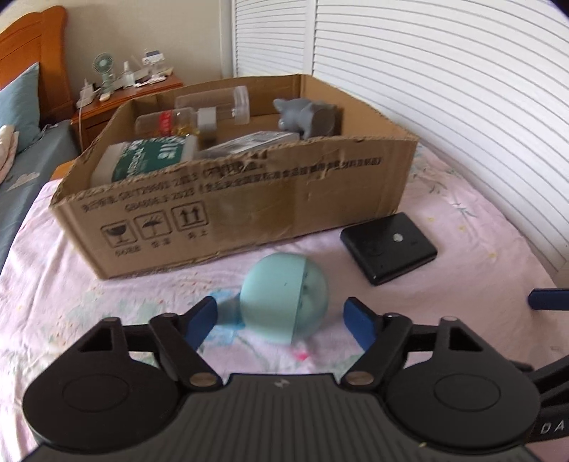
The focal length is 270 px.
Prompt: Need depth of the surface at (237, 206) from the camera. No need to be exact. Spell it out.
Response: Sixteen centimetres.

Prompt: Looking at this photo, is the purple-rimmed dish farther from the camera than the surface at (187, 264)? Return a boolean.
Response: Not in frame.

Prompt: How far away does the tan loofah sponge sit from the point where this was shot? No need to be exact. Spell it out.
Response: Not visible.

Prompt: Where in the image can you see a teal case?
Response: (283, 297)

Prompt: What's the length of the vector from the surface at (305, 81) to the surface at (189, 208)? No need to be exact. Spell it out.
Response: Twenty-eight centimetres.

